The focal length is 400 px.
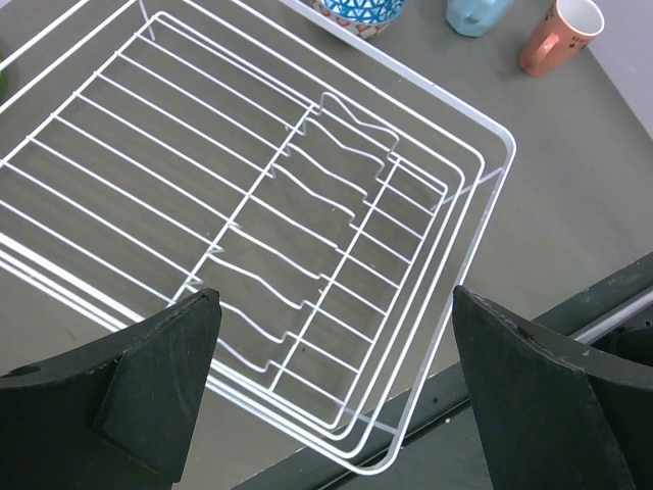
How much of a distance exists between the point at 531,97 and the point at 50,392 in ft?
2.05

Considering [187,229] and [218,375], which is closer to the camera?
[218,375]

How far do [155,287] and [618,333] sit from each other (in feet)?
1.60

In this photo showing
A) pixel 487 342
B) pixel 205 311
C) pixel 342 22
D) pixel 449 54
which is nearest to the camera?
pixel 487 342

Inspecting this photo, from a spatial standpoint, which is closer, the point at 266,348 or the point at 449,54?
the point at 266,348

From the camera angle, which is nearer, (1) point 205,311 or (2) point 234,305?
(1) point 205,311

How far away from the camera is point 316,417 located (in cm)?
35.0

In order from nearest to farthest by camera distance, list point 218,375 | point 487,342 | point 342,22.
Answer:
point 487,342, point 218,375, point 342,22

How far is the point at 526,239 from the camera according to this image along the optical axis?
1.535 feet

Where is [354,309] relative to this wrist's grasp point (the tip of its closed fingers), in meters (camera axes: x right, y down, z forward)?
(0.021, 0.043, 0.239)

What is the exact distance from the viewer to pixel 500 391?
0.10m

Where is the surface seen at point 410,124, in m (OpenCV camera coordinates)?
(0.095, -0.147, 0.481)

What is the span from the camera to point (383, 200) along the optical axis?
0.43 m

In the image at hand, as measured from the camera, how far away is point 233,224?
0.38m

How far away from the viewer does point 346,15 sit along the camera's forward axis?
1.464 ft

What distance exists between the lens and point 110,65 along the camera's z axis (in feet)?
1.34

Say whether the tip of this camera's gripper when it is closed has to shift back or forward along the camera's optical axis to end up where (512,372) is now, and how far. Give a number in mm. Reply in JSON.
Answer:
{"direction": "back", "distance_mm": 53}

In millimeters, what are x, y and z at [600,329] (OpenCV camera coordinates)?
(306, 95, 449)

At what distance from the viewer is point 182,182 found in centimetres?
38.7

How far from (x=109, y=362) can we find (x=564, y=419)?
0.09 metres

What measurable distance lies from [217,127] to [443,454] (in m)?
0.39

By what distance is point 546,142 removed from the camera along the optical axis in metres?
0.53

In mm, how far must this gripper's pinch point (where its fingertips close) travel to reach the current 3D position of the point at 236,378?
225

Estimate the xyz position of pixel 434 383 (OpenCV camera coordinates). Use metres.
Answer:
(0.101, 0.136, 0.392)

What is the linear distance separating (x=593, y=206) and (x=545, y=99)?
0.543ft

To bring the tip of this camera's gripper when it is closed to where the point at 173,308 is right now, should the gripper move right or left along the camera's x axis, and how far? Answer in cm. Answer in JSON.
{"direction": "left", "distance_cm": 4.9}

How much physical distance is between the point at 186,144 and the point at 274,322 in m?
0.20
